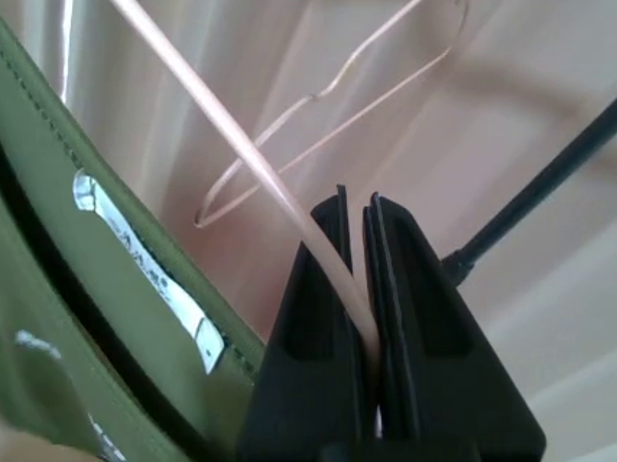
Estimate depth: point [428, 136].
about 607 mm
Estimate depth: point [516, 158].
about 599 mm
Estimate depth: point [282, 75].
about 613 mm
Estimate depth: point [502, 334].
about 862 mm
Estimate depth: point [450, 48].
about 528 mm
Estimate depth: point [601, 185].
about 613 mm
